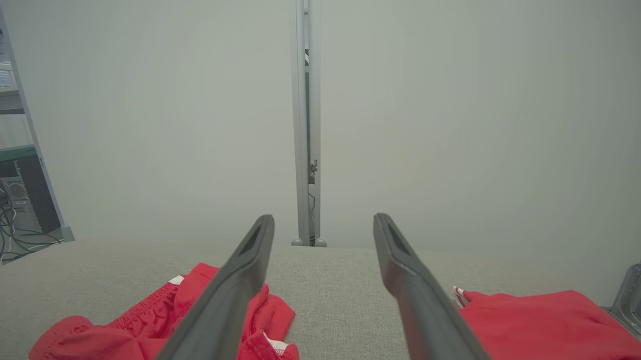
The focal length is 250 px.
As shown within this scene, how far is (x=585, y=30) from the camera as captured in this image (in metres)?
0.549

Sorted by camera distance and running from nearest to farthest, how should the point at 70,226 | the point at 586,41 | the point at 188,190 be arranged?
the point at 586,41, the point at 188,190, the point at 70,226

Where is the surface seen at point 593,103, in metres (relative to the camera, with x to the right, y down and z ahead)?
(0.698, -0.196, 0.587)

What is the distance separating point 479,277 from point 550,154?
481 millimetres

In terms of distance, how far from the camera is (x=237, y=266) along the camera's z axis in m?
0.077

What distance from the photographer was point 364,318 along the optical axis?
306 millimetres

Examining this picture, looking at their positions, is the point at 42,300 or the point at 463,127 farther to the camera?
the point at 463,127

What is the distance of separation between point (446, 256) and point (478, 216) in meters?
0.319

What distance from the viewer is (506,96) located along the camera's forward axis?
619mm

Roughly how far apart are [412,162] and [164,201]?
2.680ft

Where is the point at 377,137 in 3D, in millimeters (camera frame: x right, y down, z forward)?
(167, -121, 699)

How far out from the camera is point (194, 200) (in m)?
0.827

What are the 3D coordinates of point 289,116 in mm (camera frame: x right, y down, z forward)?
(-83, -181, 710)

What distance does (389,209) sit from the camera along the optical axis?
2.455ft

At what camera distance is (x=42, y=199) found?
1438 mm

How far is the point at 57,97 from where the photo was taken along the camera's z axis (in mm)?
784

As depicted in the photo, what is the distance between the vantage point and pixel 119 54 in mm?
719

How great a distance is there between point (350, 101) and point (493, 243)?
595 mm

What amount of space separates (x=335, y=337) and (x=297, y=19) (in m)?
0.708

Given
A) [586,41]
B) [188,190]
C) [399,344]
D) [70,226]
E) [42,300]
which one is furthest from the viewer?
[70,226]

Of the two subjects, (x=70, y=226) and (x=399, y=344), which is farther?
(x=70, y=226)

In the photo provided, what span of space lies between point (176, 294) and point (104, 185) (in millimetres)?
824

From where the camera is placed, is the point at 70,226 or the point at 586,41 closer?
the point at 586,41
